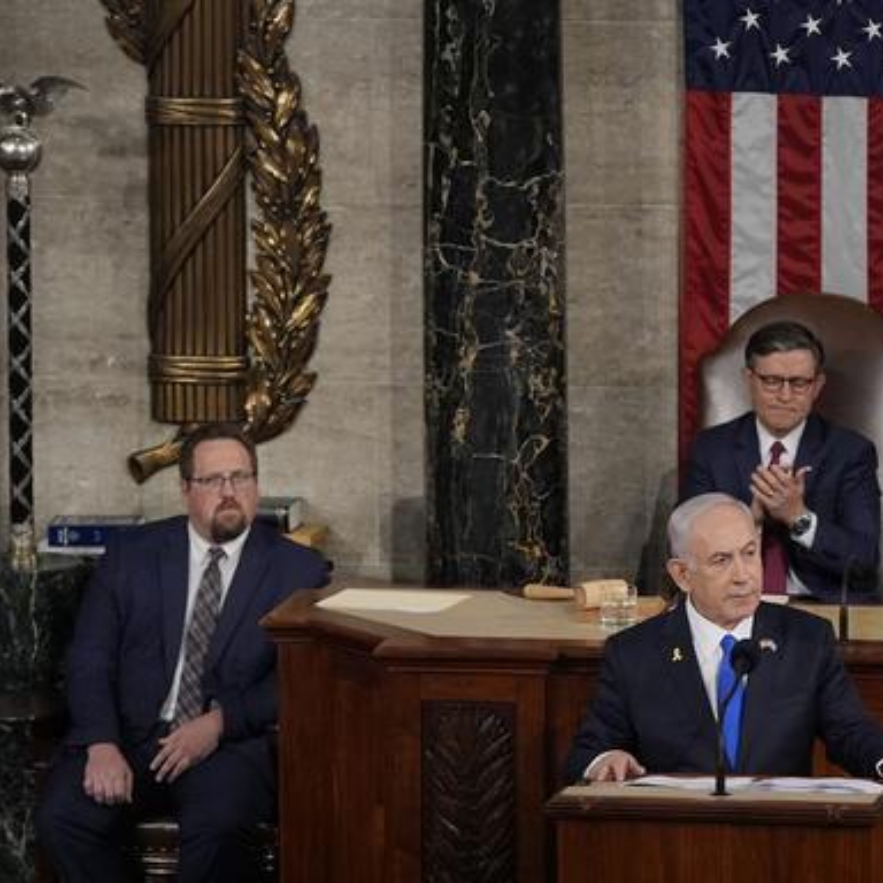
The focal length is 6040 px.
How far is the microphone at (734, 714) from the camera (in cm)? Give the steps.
Edge pixels: (738, 638), (720, 794)
Physical size parallel to the image plane ≈ 30.7 cm
Apparent size = sqrt((738 - 720)^2 + (794 - 638)^2) = 157 px
Depth = focal length * physical size / apparent size = 6040 * 30.7 / 157 = 1181.1 cm
